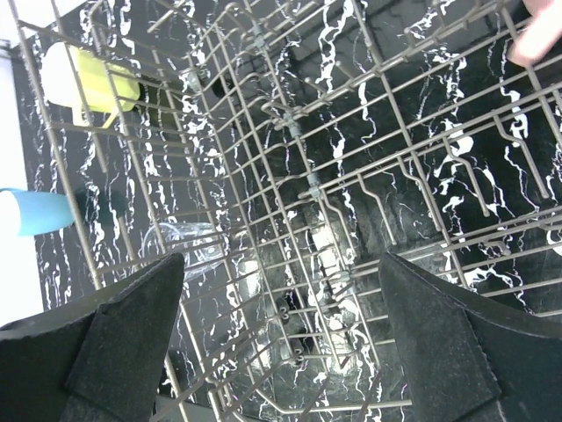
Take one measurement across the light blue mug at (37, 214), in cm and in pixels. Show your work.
Actual size ≈ 7.5 cm
Edge pixels: (37, 192), (37, 234)
Apparent size = 234 − 192 = 42 px
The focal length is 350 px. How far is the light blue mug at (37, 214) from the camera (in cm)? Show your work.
Depth = focal length × actual size ÷ apparent size = 350 × 7.5 ÷ 42 = 62.5 cm
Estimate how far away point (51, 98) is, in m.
0.480
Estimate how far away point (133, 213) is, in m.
0.585
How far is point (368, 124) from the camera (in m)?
0.385
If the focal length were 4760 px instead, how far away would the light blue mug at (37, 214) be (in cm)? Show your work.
Depth = focal length × actual size ÷ apparent size = 4760 × 7.5 ÷ 42 = 850.0 cm
